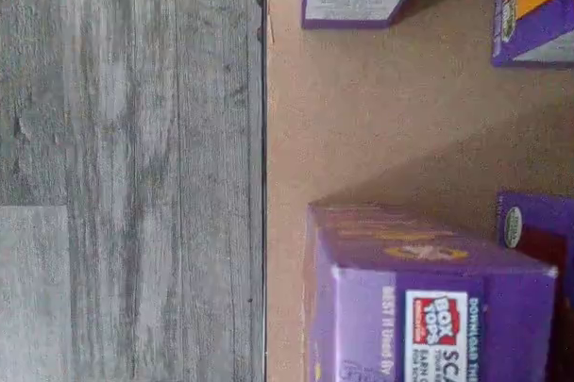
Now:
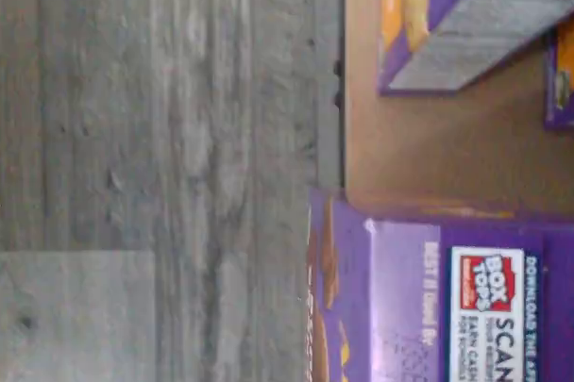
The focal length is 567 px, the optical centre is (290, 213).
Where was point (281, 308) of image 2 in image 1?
[209, 268]
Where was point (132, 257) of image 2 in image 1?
[43, 211]
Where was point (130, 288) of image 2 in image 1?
[42, 245]
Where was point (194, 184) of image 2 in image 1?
[110, 131]
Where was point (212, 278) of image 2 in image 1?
[133, 235]
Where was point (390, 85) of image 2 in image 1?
[307, 10]
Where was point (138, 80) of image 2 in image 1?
[47, 15]
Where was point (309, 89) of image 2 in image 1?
[237, 26]
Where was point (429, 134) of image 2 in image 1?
[357, 71]
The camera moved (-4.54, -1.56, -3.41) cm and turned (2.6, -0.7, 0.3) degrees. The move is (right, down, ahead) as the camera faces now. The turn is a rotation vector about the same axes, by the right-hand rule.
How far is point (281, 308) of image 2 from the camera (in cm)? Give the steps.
Same point in image 1: (209, 268)
Lens distortion: small
Corrected for the turn = (209, 268) rotated by (-2.6, 0.7, -0.3) degrees = (216, 294)
Shift in x = 216 - 281 = -65 px
Pixels from centre = 216 - 290 = -74 px
Depth = (focal length * move right - pixels from centre * move ahead) / shift = (567 * (-4.54) - (-74) * (-3.41)) / (-65) = (-2574.18 - 252.34) / (-65) = -2826.52 / (-65) = 43.5 cm
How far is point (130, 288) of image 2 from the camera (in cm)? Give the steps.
Same point in image 1: (42, 245)
Lens distortion: small
Corrected for the turn = (42, 245) rotated by (-2.6, 0.7, -0.3) degrees = (50, 272)
Shift in x = 50 - 130 = -80 px
Pixels from centre = 50 - 290 = -240 px
Depth = (focal length * move right - pixels from centre * move ahead) / shift = (567 * (-4.54) - (-240) * (-3.41)) / (-80) = (-2574.18 - 818.4) / (-80) = -3392.58 / (-80) = 42.4 cm
